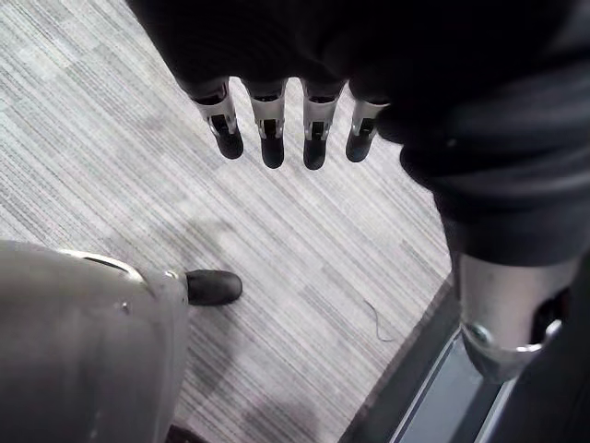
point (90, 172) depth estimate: 50.9 cm.
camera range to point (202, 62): 8.1 cm.
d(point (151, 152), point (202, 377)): 43.5 cm.
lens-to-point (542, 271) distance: 6.8 cm.
